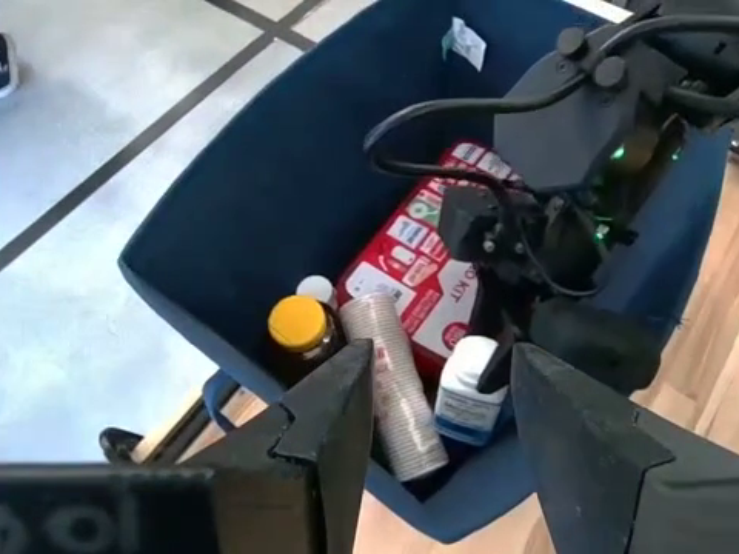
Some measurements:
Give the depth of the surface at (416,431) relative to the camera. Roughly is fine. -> 39 centimeters
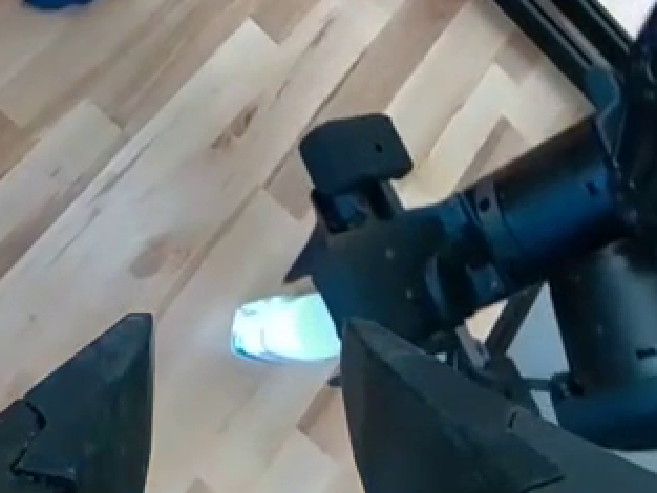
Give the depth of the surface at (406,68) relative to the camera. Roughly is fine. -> 60 centimeters
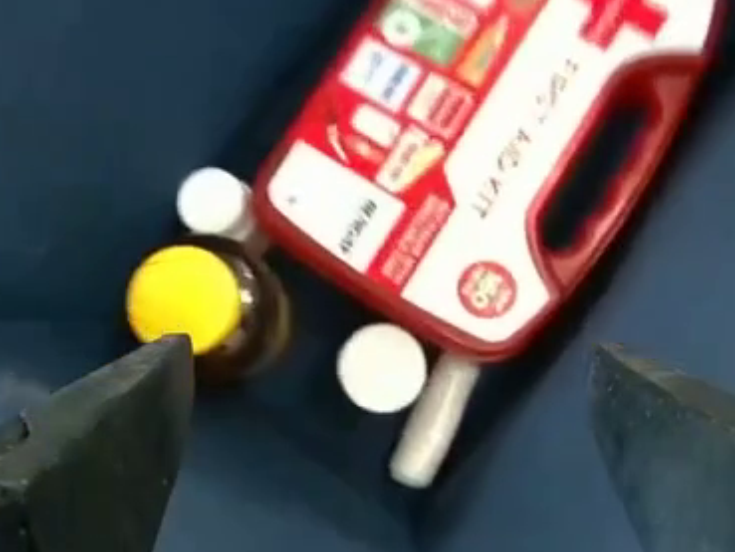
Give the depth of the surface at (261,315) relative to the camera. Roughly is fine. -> 30 centimeters
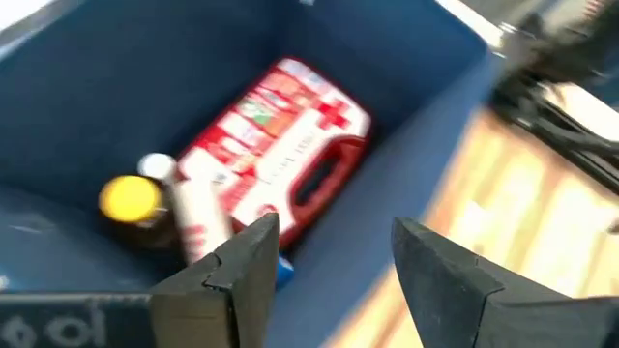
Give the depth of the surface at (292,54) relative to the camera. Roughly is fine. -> 46 centimeters
